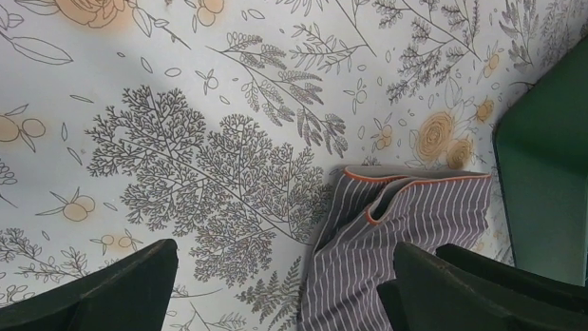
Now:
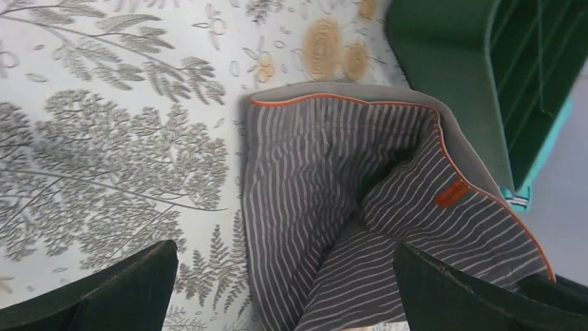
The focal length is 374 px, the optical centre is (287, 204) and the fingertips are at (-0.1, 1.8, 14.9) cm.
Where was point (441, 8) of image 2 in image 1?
[553, 130]
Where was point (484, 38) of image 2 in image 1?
out of view
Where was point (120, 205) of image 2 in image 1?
[236, 213]
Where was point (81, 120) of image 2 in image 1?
[238, 138]
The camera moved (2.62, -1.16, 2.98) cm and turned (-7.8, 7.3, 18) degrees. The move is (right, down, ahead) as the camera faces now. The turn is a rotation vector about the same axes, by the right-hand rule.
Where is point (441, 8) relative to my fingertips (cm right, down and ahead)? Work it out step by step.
Same point in image 1: (553, 130)
Lens distortion: small, but the point shifts too little to triangulate reliably
Estimated depth ≈ 25.4 cm
Right of the camera ≈ 10.6 cm
Down from the camera ≈ -13.5 cm
From the fingertips = (right, down, depth) - fingertips = (10.6, -13.5, 25.4) - (-0.1, 1.8, 14.9) = (10.7, -15.3, 10.5) cm
Is that point where the fingertips would close? no
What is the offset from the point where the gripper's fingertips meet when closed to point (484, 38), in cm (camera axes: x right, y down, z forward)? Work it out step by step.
Same point in image 1: out of view, so can't triangulate
Estimated depth ≈ 23.4 cm
Right of the camera ≈ 12.5 cm
Down from the camera ≈ -10.5 cm
From the fingertips = (right, down, depth) - fingertips = (12.5, -10.5, 23.4) - (-0.1, 1.8, 14.9) = (12.6, -12.3, 8.5) cm
Is that point where the fingertips would close? no
